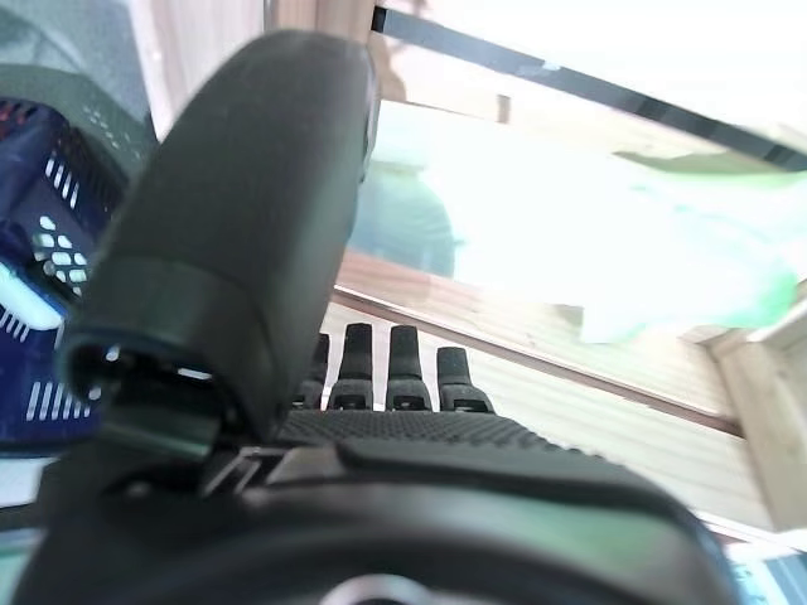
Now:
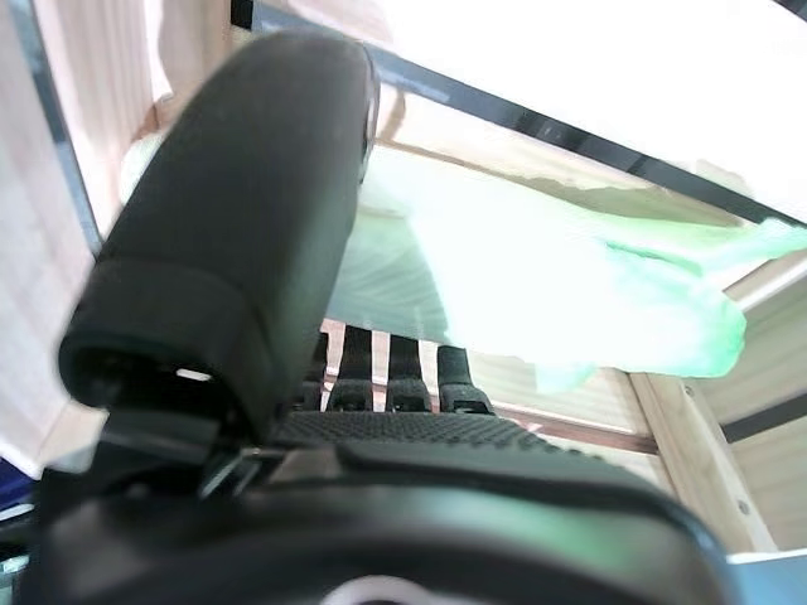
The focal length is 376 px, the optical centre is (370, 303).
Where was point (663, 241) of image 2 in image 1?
[722, 194]
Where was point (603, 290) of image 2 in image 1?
[659, 230]
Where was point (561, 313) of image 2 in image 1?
[619, 248]
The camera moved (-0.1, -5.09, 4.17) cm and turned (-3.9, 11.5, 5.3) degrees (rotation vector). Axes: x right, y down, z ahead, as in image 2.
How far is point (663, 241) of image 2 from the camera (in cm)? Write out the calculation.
Match in image 1: (722, 194)
Lens distortion: small
Corrected for the turn = (722, 194) rotated by (3.9, -11.5, -5.3) degrees = (597, 158)
Shift in y = 158 - 241 = -83 px
Pixels from centre = 158 - 303 = -145 px
Depth = (focal length * move down - pixels from centre * move ahead) / shift = (376 * (-5.09) - (-145) * 4.17) / (-83) = (-1913.84 - (-604.65)) / (-83) = -1309.19 / (-83) = 15.8 cm
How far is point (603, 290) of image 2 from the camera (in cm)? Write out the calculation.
Match in image 1: (659, 230)
Lens distortion: small
Corrected for the turn = (659, 230) rotated by (3.9, -11.5, -5.3) degrees = (549, 193)
Shift in y = 193 - 290 = -97 px
Pixels from centre = 193 - 303 = -110 px
Depth = (focal length * move down - pixels from centre * move ahead) / shift = (376 * (-5.09) - (-110) * 4.17) / (-97) = (-1913.84 - (-458.7)) / (-97) = -1455.14 / (-97) = 15.0 cm
